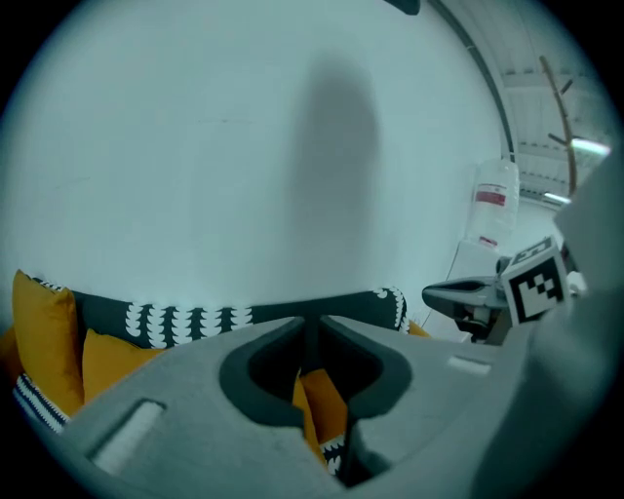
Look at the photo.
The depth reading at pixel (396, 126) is 29.3 centimeters.
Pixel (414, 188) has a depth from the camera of 37.7 centimeters.
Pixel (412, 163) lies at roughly 34.7 centimeters from the camera.
